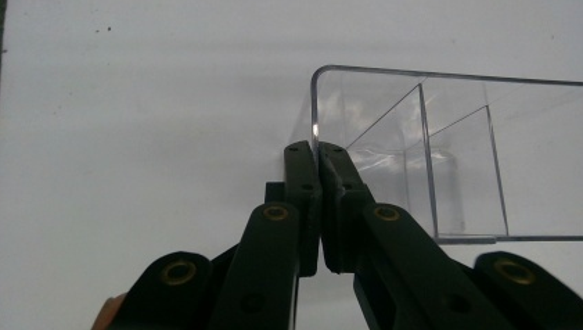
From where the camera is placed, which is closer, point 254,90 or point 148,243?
point 148,243

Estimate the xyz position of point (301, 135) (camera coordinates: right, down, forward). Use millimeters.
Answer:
(7, -21, 210)

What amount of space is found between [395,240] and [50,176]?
208 millimetres

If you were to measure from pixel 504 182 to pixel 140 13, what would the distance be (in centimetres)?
29.0

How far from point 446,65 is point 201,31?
0.185 metres

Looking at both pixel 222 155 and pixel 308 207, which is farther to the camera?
pixel 222 155

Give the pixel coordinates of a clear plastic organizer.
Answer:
(442,151)

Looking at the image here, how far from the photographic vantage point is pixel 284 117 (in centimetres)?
21.0

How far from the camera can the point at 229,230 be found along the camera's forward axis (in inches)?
7.64

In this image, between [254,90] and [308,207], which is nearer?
[308,207]

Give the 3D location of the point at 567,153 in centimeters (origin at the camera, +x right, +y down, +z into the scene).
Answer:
(21.6, -0.9, 23.3)

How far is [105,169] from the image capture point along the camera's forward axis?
189 millimetres

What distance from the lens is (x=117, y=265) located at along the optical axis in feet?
0.597

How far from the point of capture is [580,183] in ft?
0.754

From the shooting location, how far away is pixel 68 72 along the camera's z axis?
0.194 meters

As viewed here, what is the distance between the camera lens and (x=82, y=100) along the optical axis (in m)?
0.193

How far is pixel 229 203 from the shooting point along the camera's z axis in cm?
19.7

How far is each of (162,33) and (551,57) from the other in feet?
0.999
